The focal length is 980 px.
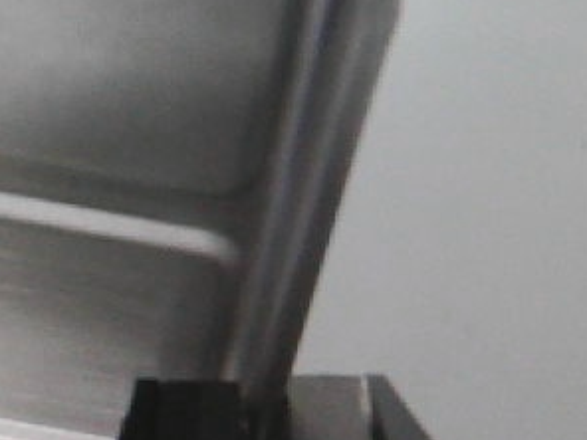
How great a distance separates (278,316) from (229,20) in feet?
0.118

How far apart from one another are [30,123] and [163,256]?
0.025 m

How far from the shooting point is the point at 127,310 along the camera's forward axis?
0.443 feet

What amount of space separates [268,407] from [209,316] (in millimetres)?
19

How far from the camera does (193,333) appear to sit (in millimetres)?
131

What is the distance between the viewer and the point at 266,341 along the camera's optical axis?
120 millimetres

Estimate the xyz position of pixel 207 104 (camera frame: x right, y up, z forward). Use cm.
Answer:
(-1.0, 1.3, 11.3)

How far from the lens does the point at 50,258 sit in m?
0.135

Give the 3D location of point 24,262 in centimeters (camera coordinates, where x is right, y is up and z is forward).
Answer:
(-3.8, -0.6, 13.7)

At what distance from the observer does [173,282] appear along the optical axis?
0.129m

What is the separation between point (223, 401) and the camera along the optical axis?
0.110 meters

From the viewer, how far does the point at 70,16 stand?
0.109 meters

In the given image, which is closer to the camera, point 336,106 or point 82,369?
point 336,106

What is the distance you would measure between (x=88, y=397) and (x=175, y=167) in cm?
4.7

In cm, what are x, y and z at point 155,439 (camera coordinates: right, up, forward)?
(-1.4, -2.3, 10.3)

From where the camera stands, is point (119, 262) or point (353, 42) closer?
point (353, 42)

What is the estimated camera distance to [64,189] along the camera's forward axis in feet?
0.384

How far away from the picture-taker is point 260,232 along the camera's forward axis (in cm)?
11.9

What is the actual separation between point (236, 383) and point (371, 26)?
44 mm

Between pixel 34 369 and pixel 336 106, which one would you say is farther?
pixel 34 369
